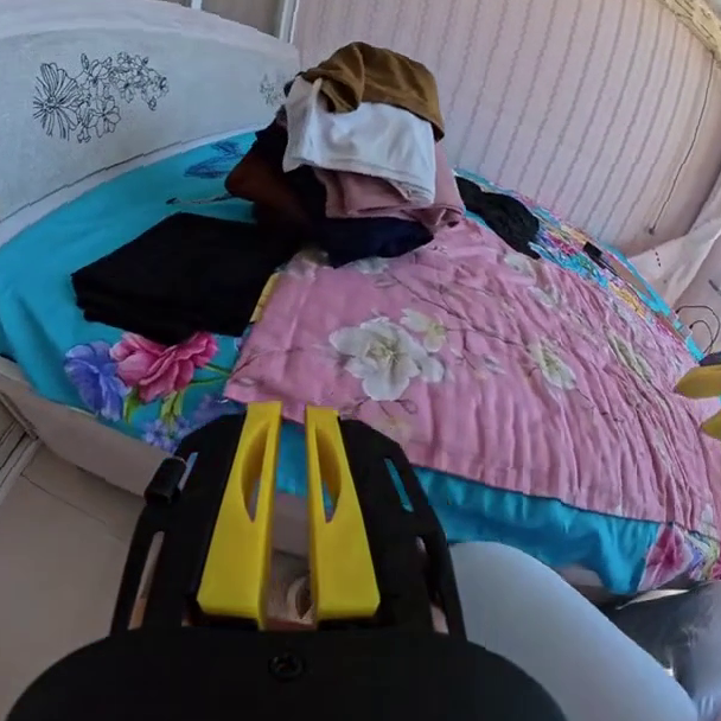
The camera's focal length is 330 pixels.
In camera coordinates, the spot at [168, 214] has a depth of 63.7 cm.
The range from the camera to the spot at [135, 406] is 35.1 cm.
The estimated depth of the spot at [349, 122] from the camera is 49.2 cm.
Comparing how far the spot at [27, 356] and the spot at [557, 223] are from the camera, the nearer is the spot at [27, 356].
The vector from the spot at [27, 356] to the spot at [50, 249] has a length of 25.2 cm.
